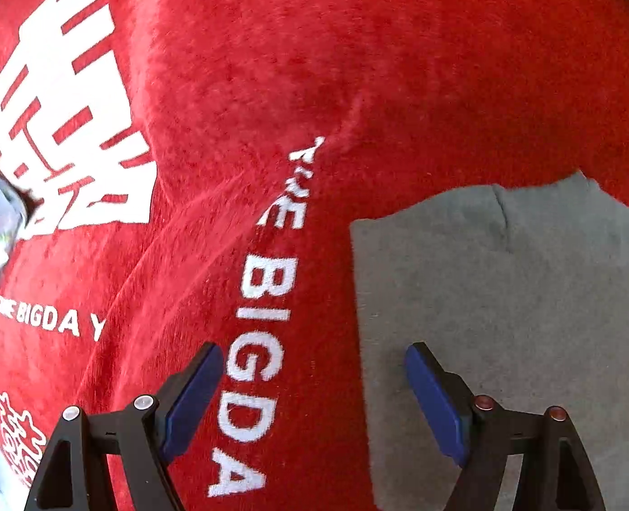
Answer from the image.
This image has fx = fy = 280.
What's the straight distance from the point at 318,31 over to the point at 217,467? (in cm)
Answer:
24.3 cm.
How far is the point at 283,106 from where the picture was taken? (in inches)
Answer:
6.5 in.
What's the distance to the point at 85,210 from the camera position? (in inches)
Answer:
10.1 in.
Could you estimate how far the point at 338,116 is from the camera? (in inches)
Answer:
6.6 in.
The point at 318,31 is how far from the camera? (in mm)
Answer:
113 mm.
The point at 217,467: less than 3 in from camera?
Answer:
No.
